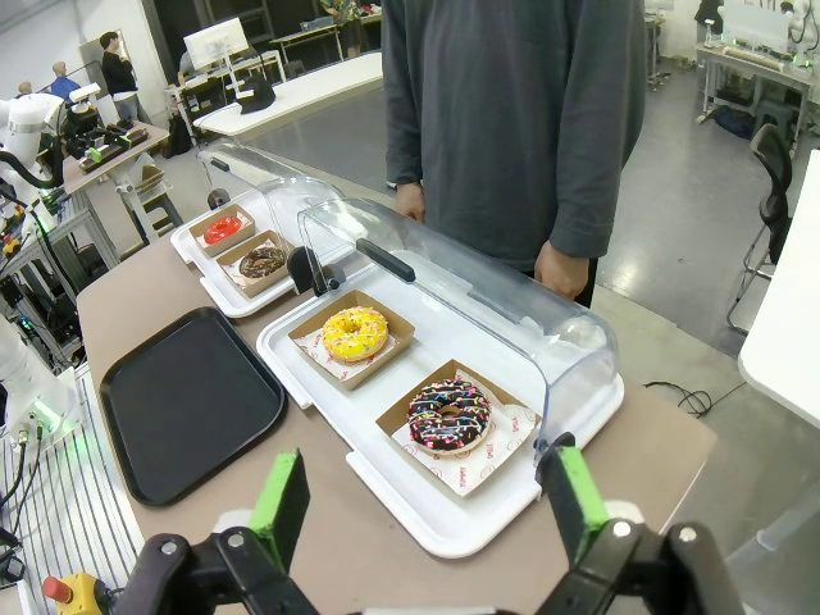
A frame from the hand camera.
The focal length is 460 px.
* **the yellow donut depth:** 64.1 cm.
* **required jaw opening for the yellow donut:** 9.3 cm.
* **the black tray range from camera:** 64.0 cm.
